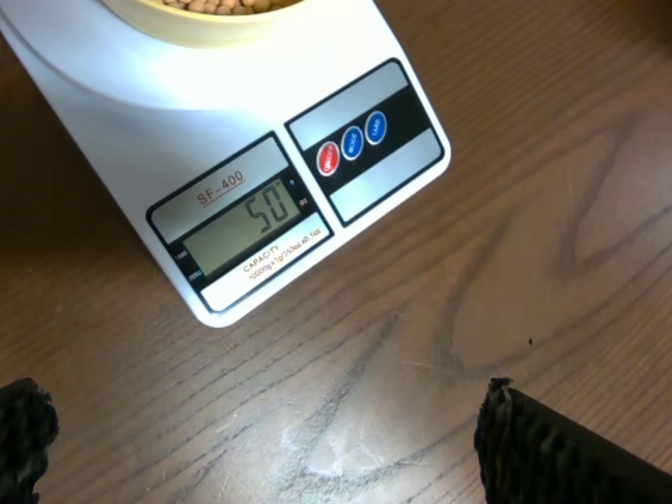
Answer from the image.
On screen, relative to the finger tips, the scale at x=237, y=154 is higher.
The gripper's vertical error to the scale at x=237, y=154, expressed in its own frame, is 2.4 centimeters up.
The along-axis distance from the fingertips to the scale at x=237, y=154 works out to 12.2 centimeters.
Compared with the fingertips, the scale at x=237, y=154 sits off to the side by 1.4 centimeters to the left.
